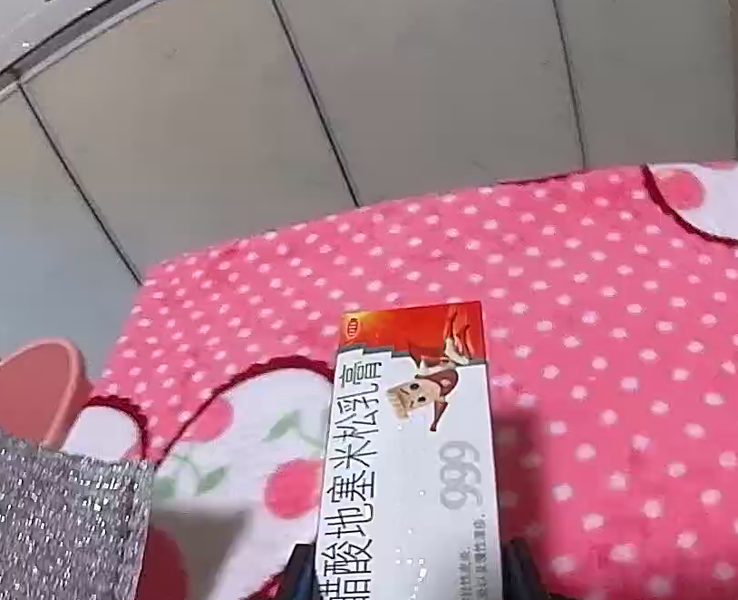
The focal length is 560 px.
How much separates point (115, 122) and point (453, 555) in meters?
0.85

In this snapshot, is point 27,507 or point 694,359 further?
point 694,359

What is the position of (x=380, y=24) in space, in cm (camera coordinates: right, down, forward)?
(1.0, -40.6, 74.9)

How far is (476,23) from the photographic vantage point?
0.76 meters

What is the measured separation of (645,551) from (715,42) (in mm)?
992

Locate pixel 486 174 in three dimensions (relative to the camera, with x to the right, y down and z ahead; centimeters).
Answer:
(19.0, -21.3, 90.4)

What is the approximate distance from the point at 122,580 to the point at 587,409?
17.7 centimetres

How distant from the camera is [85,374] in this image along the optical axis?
34.2 cm

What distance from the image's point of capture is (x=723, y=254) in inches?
9.24

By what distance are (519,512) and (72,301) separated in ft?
3.12

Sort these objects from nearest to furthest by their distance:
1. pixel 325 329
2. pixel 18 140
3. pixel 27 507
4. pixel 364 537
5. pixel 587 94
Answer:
pixel 364 537 < pixel 27 507 < pixel 325 329 < pixel 18 140 < pixel 587 94

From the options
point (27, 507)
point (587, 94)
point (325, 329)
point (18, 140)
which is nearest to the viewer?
point (27, 507)

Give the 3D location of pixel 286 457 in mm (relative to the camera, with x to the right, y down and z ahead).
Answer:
(-35, 65, 227)

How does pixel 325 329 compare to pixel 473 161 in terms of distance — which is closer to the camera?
pixel 325 329

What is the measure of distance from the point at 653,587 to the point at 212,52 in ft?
2.67

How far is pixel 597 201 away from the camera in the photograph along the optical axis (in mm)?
286

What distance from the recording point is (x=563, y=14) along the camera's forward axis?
29.80 inches

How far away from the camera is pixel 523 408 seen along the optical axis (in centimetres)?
20.7

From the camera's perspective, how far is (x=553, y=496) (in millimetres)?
174

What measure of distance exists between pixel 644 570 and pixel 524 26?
2.686ft

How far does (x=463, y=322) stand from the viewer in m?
0.14

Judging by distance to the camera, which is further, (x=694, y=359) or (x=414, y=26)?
(x=414, y=26)

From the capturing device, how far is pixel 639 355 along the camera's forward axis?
208 millimetres
